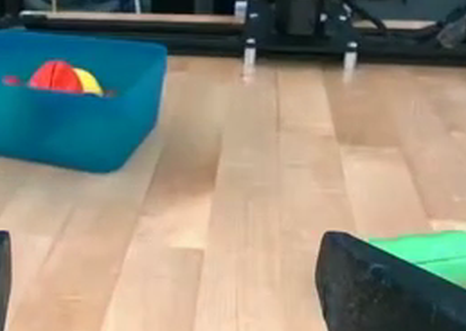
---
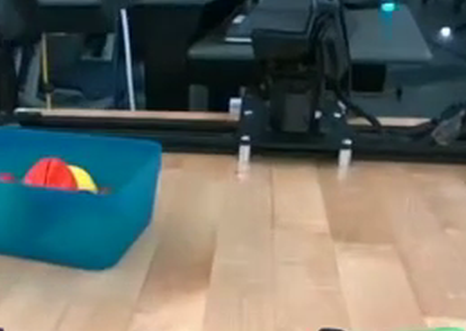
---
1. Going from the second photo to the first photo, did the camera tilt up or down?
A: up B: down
B: down
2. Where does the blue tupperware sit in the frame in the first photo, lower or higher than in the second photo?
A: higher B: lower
A: higher
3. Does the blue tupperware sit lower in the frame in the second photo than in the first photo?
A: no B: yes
B: yes
